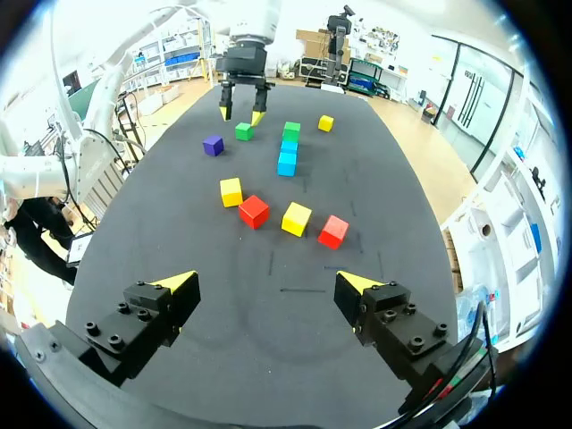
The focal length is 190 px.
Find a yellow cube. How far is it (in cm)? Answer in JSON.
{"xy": [297, 216], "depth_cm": 24.7}
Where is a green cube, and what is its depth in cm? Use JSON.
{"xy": [290, 134], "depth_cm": 34.1}
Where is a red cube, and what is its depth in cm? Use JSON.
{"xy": [334, 231], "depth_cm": 23.5}
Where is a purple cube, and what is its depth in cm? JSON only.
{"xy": [213, 145], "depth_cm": 34.4}
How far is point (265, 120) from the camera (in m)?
0.468
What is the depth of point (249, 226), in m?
0.269
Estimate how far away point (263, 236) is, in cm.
26.1
